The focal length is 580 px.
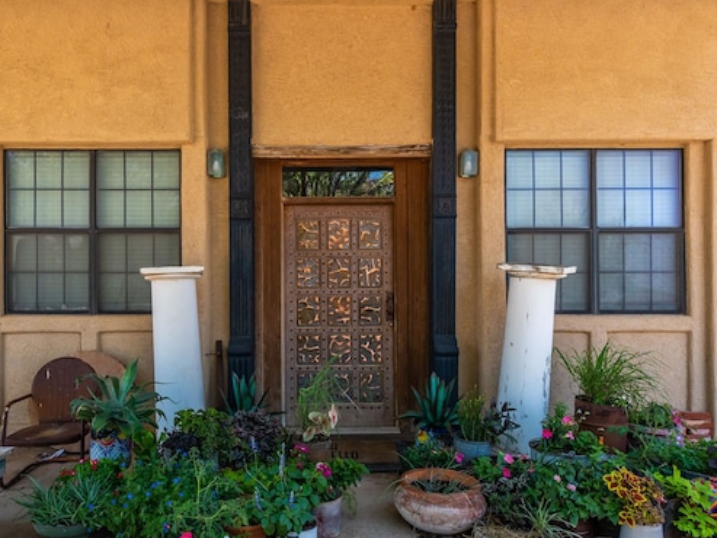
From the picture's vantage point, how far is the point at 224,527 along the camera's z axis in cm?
303

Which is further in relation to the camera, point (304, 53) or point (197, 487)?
point (304, 53)

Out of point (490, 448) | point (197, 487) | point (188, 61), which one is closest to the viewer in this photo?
point (197, 487)

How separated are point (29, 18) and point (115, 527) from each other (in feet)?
14.4

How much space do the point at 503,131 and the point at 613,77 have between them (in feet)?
3.50

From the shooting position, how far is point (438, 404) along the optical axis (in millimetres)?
4727

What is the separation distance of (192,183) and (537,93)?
3132mm

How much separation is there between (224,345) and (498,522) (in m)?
2.85

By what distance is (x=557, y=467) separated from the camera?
3540 millimetres

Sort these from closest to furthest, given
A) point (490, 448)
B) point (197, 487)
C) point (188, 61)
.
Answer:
1. point (197, 487)
2. point (490, 448)
3. point (188, 61)

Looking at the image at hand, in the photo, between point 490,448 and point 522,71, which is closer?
point 490,448

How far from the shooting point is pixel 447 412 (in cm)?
477

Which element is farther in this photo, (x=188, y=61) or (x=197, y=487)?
(x=188, y=61)

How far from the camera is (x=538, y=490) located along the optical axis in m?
3.43

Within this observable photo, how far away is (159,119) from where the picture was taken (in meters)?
5.08

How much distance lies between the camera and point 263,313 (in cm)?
548

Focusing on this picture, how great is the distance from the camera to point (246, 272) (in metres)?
5.18

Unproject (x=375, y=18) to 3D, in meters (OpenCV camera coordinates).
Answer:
(0.15, -2.26, 5.31)

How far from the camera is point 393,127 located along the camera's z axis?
5.28 metres

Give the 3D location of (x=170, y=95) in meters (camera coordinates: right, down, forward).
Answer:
(-1.64, -1.52, 5.08)

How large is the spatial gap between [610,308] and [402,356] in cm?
194

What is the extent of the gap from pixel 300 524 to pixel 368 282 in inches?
111

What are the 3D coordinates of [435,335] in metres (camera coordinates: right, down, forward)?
(0.69, 0.59, 5.21)
